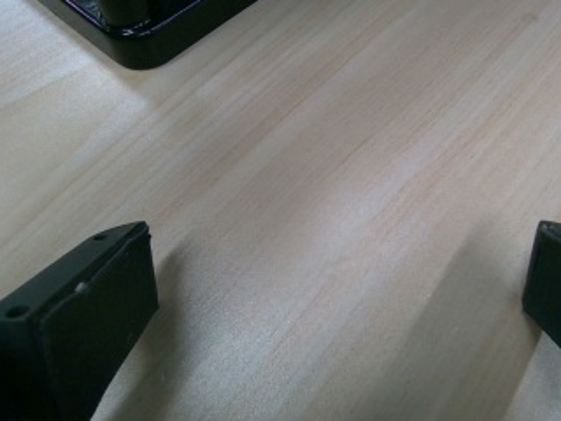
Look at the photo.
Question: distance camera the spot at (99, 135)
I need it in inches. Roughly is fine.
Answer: I'd estimate 5 inches.

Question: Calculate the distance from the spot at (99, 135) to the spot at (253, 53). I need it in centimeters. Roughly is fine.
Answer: Estimated: 6 centimeters.

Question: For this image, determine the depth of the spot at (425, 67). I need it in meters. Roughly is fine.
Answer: Looks like 0.13 meters.

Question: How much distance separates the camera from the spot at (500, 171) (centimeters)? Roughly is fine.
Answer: Roughly 11 centimeters from the viewpoint.

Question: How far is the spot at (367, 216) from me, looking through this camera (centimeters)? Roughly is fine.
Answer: The depth is 11 centimeters.

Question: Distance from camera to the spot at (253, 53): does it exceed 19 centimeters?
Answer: nope

